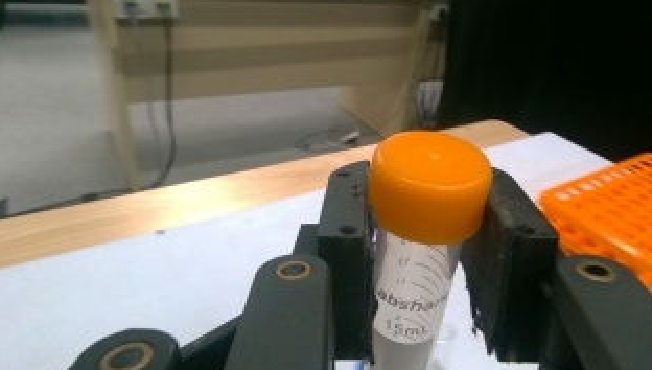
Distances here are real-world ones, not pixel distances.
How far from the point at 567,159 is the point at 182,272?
52.5 centimetres

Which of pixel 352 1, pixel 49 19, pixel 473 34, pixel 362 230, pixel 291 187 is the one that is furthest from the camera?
pixel 49 19

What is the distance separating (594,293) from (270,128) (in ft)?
7.045

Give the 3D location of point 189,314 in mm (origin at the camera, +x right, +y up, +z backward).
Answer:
(-98, -94, -336)

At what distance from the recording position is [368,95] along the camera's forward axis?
225.6 centimetres

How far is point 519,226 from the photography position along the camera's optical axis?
7.7 centimetres

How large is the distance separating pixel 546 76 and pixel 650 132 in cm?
38.0

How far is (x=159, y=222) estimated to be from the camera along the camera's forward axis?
0.456 m

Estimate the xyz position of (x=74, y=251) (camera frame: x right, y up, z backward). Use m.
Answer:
(-0.203, -0.054, -0.385)

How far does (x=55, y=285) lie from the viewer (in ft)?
1.154

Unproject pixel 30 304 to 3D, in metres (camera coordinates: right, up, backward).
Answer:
(-0.207, -0.084, -0.335)

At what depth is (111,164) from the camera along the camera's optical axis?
1842 millimetres

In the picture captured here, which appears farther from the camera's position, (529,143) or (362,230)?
(529,143)

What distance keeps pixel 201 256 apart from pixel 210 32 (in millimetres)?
1274

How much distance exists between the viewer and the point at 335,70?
180.2 centimetres

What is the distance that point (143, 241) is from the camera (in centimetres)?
40.3

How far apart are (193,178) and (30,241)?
4.349 feet

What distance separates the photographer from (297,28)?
164.0 centimetres

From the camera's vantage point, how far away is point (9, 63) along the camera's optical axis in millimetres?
2721

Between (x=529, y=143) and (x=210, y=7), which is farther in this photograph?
(x=210, y=7)

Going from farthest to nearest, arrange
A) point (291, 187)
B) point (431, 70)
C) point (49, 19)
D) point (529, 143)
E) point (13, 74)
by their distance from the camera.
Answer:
point (49, 19) > point (13, 74) > point (431, 70) > point (529, 143) > point (291, 187)

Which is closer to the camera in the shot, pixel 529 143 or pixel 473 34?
pixel 529 143

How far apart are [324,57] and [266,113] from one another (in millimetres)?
648
